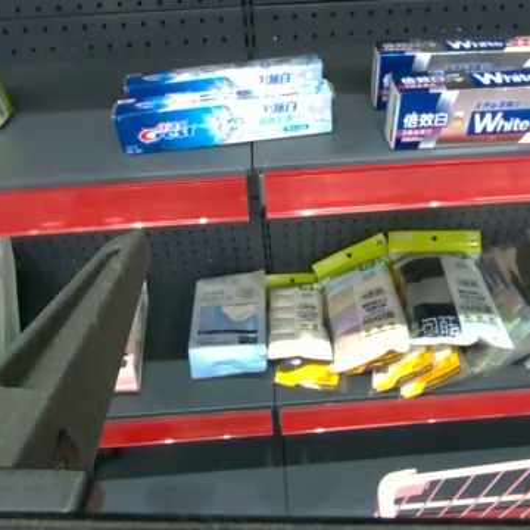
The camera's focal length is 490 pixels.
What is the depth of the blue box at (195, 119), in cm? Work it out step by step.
Actual size ≈ 19.5 cm
Edge pixels: (116, 128), (331, 104)
Size in pixels = √((331 − 116)² + (128 − 104)²) = 216 px
Depth = focal length × actual size / size in pixels = 490 × 19.5 / 216 = 44.2 cm
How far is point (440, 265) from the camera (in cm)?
79.4
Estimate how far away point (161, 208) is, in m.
0.426
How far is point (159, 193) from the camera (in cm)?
42.1
